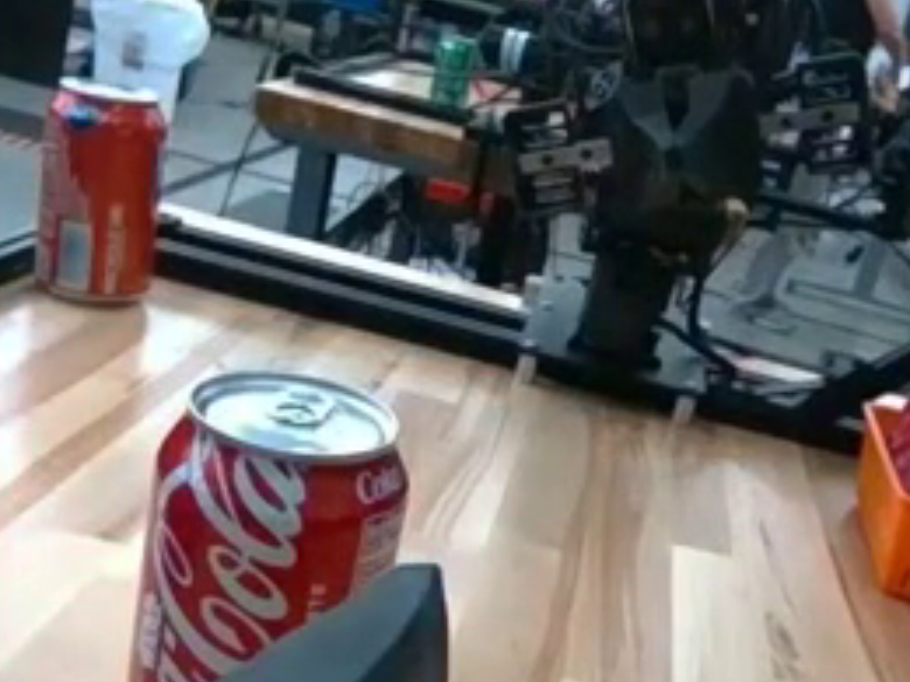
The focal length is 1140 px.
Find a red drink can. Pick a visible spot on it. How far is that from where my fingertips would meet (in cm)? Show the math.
Where the fingertips would meet: pixel (703, 627), depth ≈ 11.0 cm
Red drink can: pixel (106, 120), depth ≈ 63.0 cm
Forward = object depth - fingertip depth = 63.0 - 11.0 = 52.0 cm
Right of the fingertips ≈ -28.5 cm
Down from the fingertips ≈ -19.1 cm
Distance = √(forward² + right² + down²) = √(52.0² + (-28.5)² + (-19.1)²) = 62.3 cm
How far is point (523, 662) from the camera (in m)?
0.441
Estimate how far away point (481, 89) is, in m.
1.930
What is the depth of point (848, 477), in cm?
73.6
